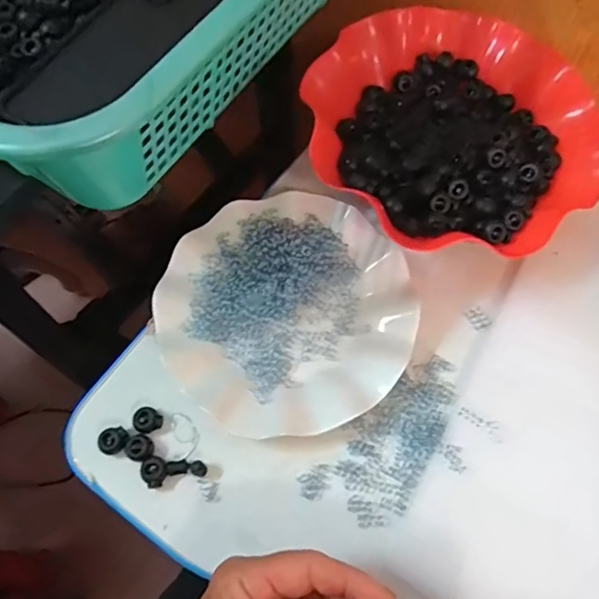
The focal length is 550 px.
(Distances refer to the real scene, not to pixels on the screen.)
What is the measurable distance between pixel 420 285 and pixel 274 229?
0.12 metres

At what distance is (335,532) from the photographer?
349 mm

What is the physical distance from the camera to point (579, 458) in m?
0.37

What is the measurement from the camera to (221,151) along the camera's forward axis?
0.62 metres

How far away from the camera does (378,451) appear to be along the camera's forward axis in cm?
36.9

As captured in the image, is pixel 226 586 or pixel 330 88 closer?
pixel 226 586

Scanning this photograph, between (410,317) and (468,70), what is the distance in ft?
0.74

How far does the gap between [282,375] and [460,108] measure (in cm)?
26.5

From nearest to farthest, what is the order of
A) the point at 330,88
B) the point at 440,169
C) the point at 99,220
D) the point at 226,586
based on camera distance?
1. the point at 226,586
2. the point at 440,169
3. the point at 330,88
4. the point at 99,220

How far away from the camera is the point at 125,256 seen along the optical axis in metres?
0.60

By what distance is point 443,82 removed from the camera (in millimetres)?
473

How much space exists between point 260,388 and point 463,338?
15.5 centimetres

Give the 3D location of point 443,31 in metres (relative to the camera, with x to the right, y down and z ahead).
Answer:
(0.122, -0.226, 0.460)

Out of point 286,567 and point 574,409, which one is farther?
point 574,409

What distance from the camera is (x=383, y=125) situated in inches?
17.73

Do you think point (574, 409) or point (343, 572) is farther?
point (574, 409)

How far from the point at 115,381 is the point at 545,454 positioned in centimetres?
30.3

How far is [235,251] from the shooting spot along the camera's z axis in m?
0.42

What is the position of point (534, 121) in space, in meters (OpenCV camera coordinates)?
(0.195, -0.148, 0.452)

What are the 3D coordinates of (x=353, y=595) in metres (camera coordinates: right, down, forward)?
(0.028, 0.155, 0.285)

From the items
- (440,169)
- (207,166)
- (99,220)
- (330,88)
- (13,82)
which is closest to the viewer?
(13,82)

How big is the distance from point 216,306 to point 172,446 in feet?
0.34

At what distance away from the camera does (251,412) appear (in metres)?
0.36
